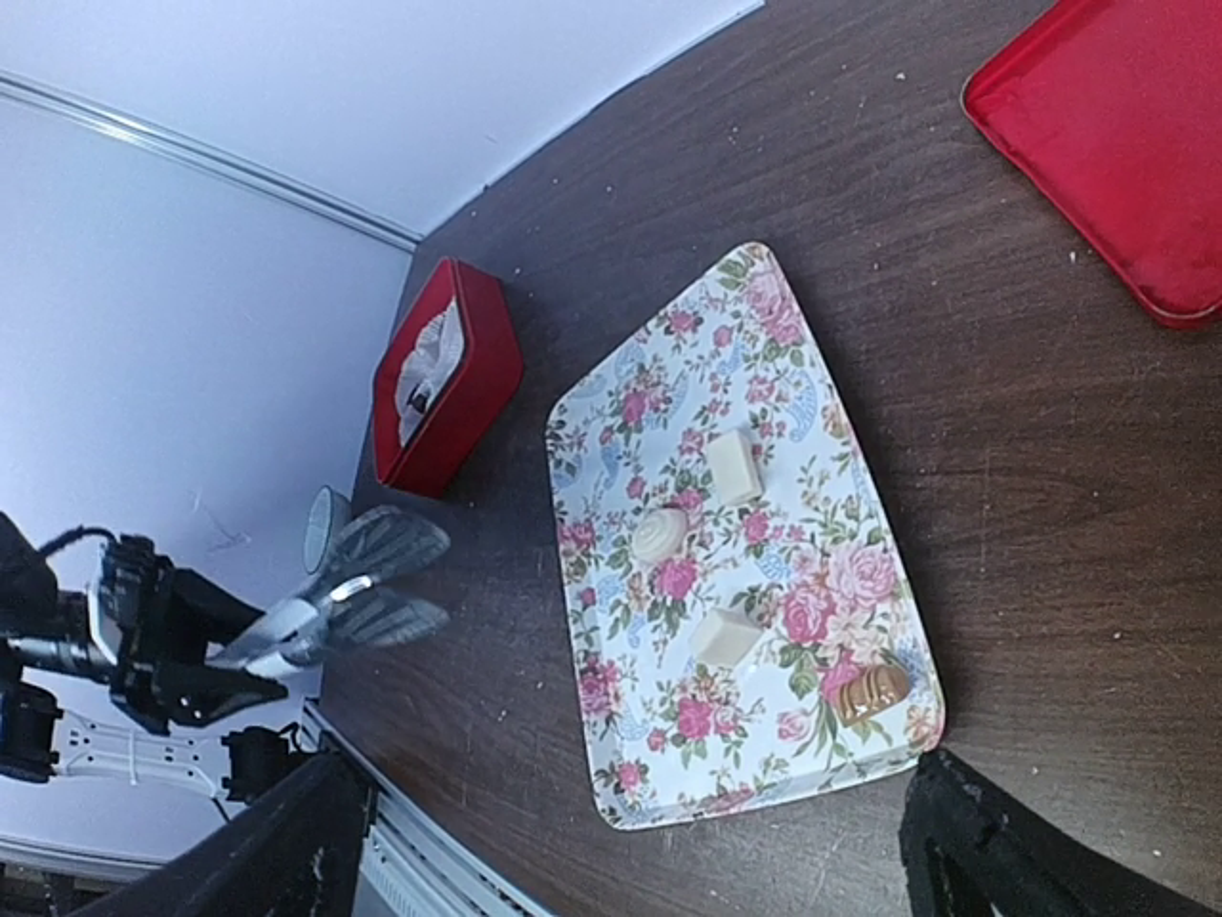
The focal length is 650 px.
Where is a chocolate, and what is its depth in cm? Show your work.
Location: (734, 465)
Edges: (723, 435), (743, 503)
Apparent span = √((743 - 723)² + (503 - 435)²) = 71 px
True span ≈ 3.8 cm
Depth = focal length · true span / apparent span = 650 · 3.8 / 71 = 34.8 cm
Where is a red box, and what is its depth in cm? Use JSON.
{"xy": [478, 354], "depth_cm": 53.1}
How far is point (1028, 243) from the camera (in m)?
0.25
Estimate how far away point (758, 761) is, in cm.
28.4
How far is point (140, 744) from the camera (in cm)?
48.1
